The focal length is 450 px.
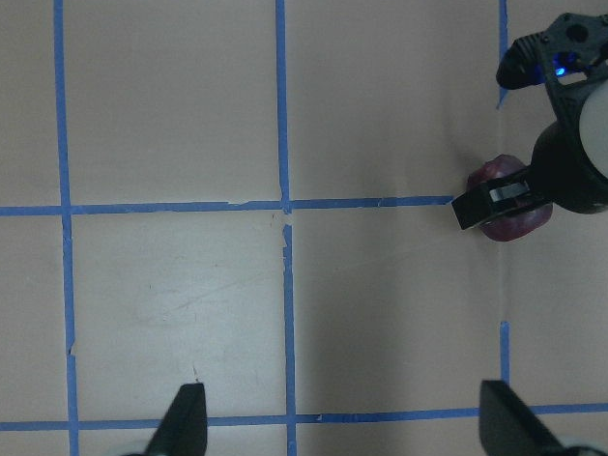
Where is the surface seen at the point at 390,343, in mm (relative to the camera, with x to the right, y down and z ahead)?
(96, 128, 495)

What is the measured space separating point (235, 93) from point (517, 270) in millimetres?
366

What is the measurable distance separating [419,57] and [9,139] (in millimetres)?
451

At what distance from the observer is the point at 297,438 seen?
496mm

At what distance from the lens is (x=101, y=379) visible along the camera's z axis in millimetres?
491

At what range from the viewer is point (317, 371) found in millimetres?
495

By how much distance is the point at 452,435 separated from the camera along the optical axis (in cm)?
49.9

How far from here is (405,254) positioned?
1.618 ft

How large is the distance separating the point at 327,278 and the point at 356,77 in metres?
0.221

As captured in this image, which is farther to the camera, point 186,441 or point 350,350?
point 350,350

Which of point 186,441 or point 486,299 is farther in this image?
point 486,299

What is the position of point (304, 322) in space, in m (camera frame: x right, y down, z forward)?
(0.000, 0.104, 0.493)

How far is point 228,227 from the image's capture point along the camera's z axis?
489mm

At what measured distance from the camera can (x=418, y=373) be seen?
19.56 inches

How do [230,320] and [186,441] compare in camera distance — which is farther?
[230,320]

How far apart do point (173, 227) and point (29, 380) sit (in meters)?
0.231

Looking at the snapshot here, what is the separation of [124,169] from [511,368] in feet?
1.574

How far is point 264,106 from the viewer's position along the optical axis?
1.595ft

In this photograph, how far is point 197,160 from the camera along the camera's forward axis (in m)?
0.486

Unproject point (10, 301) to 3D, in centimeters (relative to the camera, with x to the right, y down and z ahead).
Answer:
(-31.9, 8.0, 48.6)

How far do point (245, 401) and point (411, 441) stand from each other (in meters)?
0.191
